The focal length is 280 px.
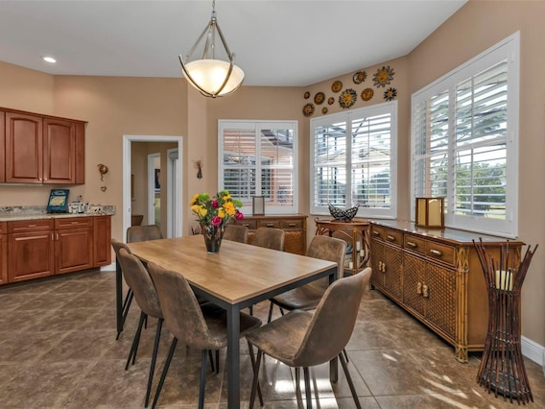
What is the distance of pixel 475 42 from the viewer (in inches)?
102

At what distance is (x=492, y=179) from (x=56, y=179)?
18.0 feet

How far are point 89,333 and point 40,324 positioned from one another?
60 cm

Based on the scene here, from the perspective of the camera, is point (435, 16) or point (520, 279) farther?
point (435, 16)

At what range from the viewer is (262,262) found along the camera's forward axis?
1.95m

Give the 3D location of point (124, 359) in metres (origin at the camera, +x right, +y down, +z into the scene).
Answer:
(-1.14, 1.19, 2.13)

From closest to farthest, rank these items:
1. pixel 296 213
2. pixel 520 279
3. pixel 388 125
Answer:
pixel 520 279 < pixel 388 125 < pixel 296 213

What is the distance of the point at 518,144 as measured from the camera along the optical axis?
7.16ft

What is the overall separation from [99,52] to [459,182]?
4658 mm

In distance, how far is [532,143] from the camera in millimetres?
2074

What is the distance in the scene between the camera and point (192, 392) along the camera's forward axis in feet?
5.83

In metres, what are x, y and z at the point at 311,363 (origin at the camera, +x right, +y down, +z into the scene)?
(0.18, 0.74, 1.29)

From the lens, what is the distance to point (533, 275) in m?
2.09

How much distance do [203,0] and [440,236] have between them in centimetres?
307

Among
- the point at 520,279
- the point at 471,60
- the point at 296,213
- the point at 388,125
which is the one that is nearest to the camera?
the point at 520,279

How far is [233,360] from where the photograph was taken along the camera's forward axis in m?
1.28

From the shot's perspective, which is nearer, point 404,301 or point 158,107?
point 404,301

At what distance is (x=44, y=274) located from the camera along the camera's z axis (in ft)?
12.7

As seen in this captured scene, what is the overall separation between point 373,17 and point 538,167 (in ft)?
6.98

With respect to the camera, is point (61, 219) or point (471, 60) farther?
point (61, 219)

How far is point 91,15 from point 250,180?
2955 mm

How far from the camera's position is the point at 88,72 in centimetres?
432

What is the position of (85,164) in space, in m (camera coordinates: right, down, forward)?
(-3.01, -0.64, 4.47)
